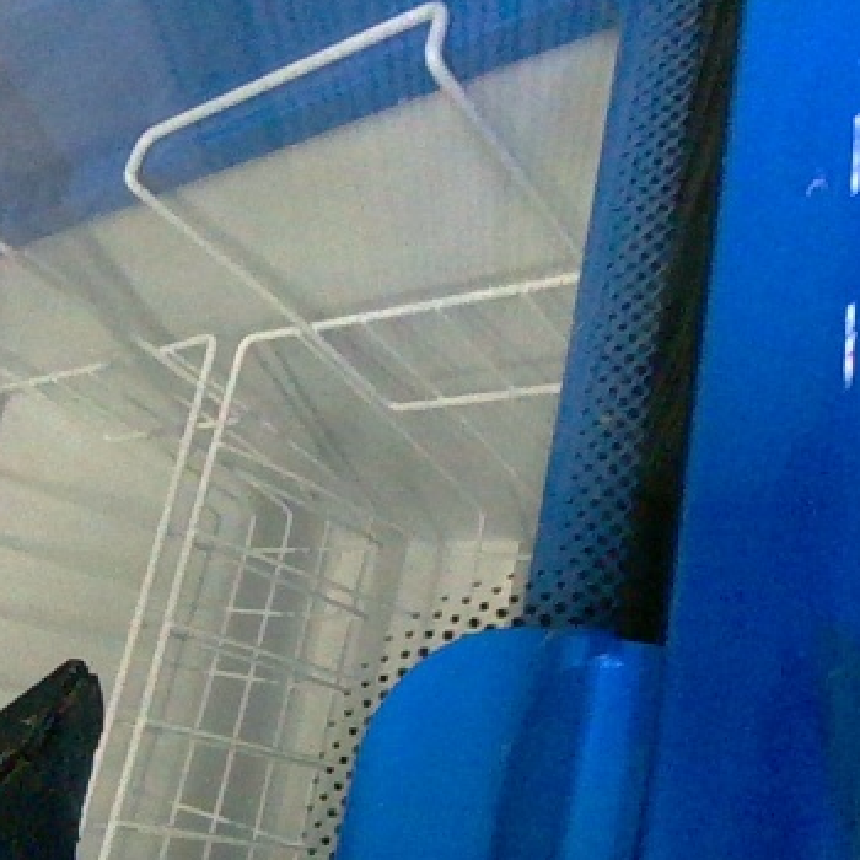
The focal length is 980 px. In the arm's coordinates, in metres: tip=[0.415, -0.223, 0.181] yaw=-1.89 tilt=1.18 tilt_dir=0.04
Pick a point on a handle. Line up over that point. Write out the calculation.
Handle: pixel (453, 777)
Where the gripper would land: (611, 755)
Gap right in the picture ≈ -0.020 m
Gap up in the picture ≈ 0.000 m
Picture right, in the arm's axes = (cos(yaw), sin(yaw)) = (cos(-1.89), sin(-1.89)) = (-0.314, -0.949)
Picture up, in the arm's axes = (-sin(yaw), cos(yaw)) = (0.949, -0.314)
Move = gap right * picture right + gap up * picture up = -0.020 * (-0.314, -0.949) + 0.000 * (0.949, -0.314) = (0.006, 0.019) m
Goal = tip + move = (0.415, -0.223) + (0.006, 0.019) = (0.421, -0.204) m
Length of the move = sqrt(0.006^2 + 0.019^2) = 0.01992 m
Lined up before moving (within 0.02 m)? 0.01992 < 0.02, so yes
